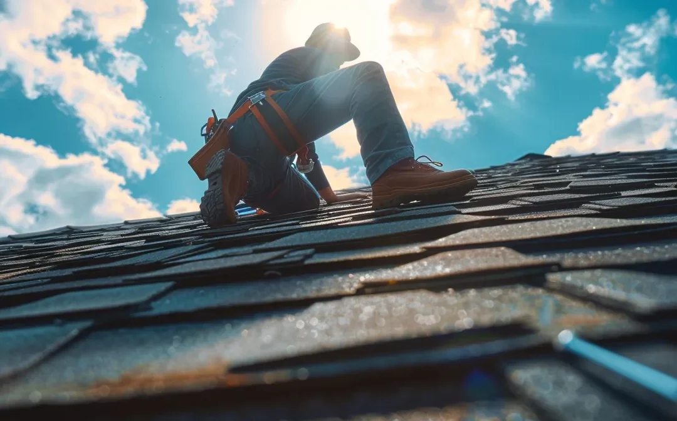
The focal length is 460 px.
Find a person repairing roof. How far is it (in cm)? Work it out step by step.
Location: (304, 120)
Endpoints: (188, 161), (469, 171)
Size in the image = sqrt((469 - 188)**2 + (171 - 161)**2) = 281 px
Physical size ~ 82.4 cm
Depth = focal length * physical size / size in the image = 460 * 82.4 / 281 = 134.9 cm
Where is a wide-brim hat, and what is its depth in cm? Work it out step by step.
Location: (333, 41)
Endpoints: (313, 31), (358, 52)
Size in the image = sqrt((358 - 313)**2 + (52 - 31)**2) = 50 px
Physical size ~ 19.0 cm
Depth = focal length * physical size / size in the image = 460 * 19.0 / 50 = 174.8 cm
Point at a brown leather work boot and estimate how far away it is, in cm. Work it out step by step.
Location: (419, 183)
Endpoints: (372, 188), (476, 179)
Size in the image = sqrt((476 - 372)**2 + (188 - 179)**2) = 104 px
Physical size ~ 24.6 cm
Depth = focal length * physical size / size in the image = 460 * 24.6 / 104 = 108.8 cm
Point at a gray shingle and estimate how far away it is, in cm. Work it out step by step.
Location: (370, 230)
Endpoints: (260, 247), (488, 217)
Size in the image = sqrt((488 - 260)**2 + (247 - 217)**2) = 230 px
Physical size ~ 40.0 cm
Depth = focal length * physical size / size in the image = 460 * 40.0 / 230 = 80.0 cm
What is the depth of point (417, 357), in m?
0.403
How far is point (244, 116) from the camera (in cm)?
142.4
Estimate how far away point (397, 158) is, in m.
1.113
